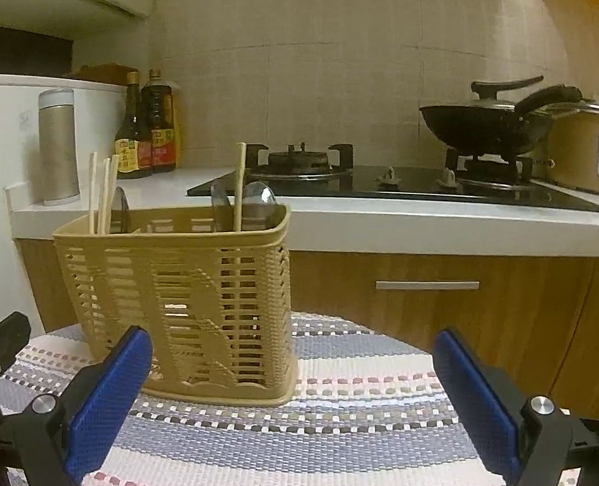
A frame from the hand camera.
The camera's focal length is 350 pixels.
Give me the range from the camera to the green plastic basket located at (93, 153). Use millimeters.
green plastic basket not visible
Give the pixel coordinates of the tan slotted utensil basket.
(178, 299)
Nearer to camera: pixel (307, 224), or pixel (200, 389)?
pixel (200, 389)
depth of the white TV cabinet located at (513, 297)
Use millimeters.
white TV cabinet not found
